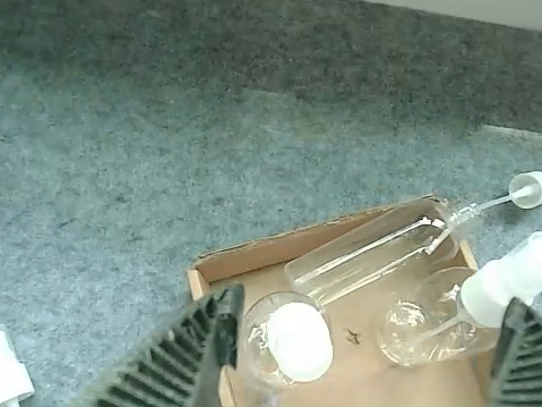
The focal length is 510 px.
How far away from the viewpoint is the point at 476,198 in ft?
1.114

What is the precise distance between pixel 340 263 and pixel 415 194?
7.4cm

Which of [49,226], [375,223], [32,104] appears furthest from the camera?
[32,104]

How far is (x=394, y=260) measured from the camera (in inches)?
12.45

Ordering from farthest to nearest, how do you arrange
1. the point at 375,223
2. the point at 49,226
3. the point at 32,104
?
the point at 32,104
the point at 49,226
the point at 375,223

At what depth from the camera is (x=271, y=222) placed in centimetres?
32.3

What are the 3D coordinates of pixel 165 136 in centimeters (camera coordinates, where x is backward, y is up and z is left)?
(-33.8, 4.4, 6.9)

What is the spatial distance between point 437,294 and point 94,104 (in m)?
0.249

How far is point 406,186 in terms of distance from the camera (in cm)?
33.9

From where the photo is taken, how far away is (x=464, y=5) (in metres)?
0.381

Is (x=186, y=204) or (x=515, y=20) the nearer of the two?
(x=186, y=204)

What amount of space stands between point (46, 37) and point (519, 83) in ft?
1.116

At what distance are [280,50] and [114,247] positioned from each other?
179 mm

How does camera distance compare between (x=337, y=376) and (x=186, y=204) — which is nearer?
(x=337, y=376)

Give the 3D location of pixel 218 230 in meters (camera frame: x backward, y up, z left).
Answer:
(-0.318, -0.017, 0.032)

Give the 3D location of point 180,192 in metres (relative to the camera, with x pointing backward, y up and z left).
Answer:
(-0.326, 0.007, 0.057)

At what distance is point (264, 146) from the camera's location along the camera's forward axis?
341 mm

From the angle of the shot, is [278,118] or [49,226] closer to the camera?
[49,226]

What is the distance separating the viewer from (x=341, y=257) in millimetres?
312

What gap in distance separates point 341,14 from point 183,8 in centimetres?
11.6

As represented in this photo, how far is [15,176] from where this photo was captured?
0.321 meters

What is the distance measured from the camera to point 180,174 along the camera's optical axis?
33.0 centimetres

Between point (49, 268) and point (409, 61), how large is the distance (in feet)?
0.919
